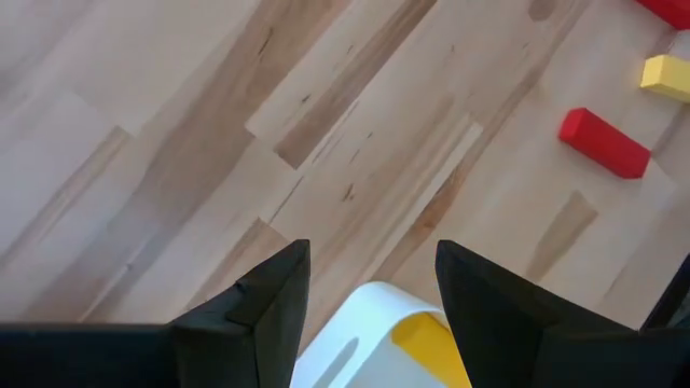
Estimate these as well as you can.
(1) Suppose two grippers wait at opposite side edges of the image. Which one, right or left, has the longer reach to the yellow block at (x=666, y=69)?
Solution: left
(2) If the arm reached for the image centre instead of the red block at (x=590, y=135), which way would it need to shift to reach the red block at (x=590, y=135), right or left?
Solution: right
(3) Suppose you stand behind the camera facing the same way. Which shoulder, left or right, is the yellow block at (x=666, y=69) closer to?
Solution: right
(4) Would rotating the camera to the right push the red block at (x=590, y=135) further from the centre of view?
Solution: no
